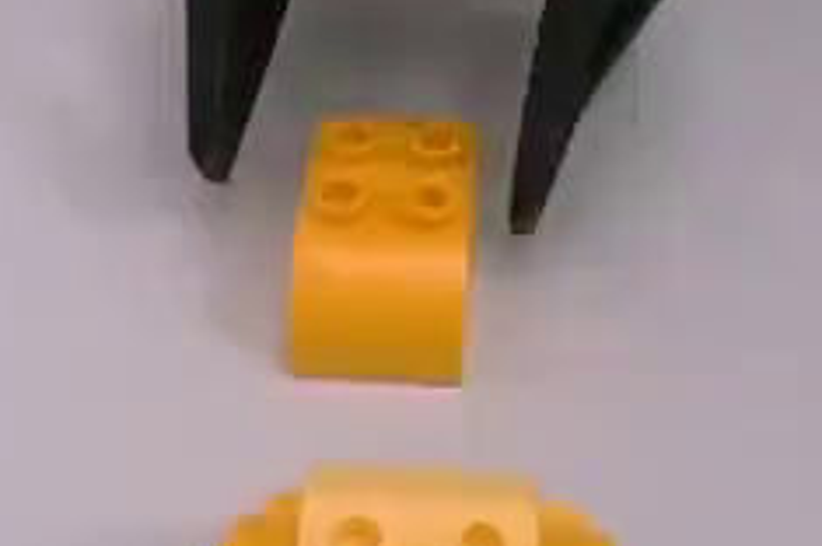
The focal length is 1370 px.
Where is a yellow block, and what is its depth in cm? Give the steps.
Position in the image: (386, 218)
Edge pixels: (373, 381), (392, 119)
Apparent size = √((392 - 373)² + (381 - 119)²) = 263 px
Physical size ≈ 5.1 cm
Depth = focal length × physical size / apparent size = 1370 × 5.1 / 263 = 26.6 cm
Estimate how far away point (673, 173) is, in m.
0.29
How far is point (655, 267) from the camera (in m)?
0.27
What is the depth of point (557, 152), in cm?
24.9
